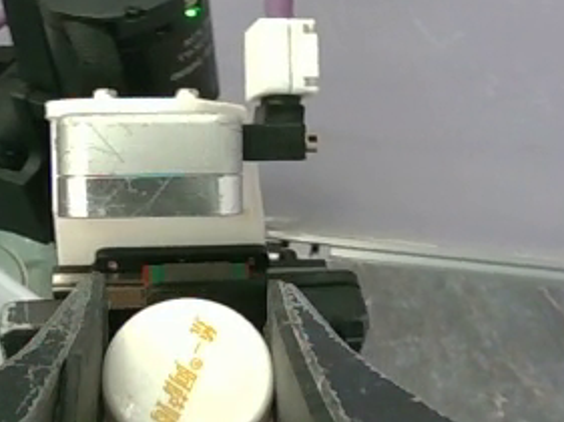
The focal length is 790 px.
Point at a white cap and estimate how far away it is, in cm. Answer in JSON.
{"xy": [189, 364], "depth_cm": 11.4}
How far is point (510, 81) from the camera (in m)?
0.65
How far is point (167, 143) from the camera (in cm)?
17.3
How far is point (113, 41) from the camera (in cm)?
24.4
